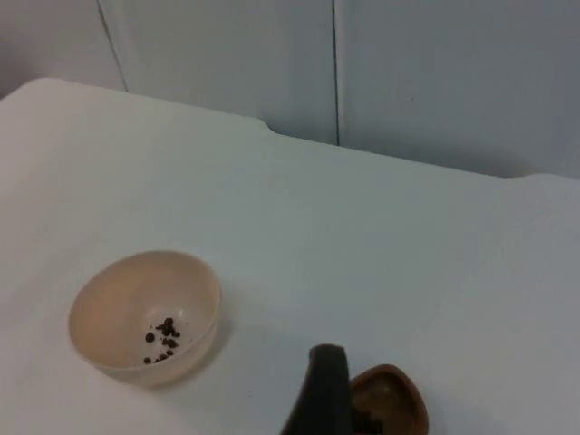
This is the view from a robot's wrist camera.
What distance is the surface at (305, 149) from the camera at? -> ~81.4 centimeters
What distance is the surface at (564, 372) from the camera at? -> ~51.4 centimeters
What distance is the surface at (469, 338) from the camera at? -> ~55.0 centimeters
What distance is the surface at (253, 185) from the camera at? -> ~76.2 centimeters
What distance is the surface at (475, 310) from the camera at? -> ~57.4 centimeters
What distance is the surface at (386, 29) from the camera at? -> ~68.5 centimeters
